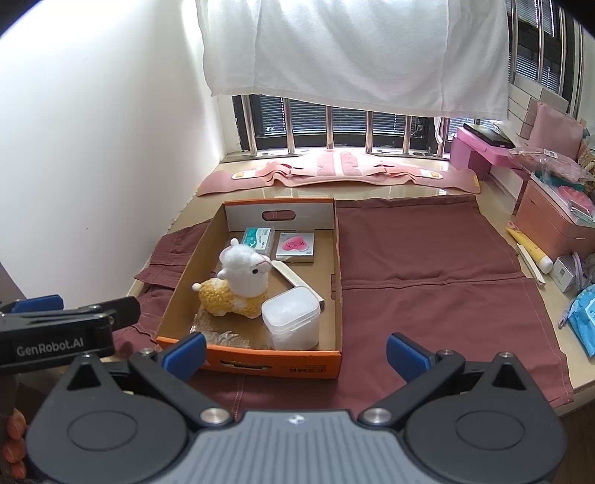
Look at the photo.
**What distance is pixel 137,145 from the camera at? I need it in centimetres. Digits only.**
47.3

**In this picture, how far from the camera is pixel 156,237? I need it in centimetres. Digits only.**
57.9

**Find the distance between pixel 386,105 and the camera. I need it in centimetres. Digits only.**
69.5

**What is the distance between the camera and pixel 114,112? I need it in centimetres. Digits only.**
38.1

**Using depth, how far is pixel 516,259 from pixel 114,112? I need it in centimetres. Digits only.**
85.6

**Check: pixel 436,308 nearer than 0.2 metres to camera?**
No.

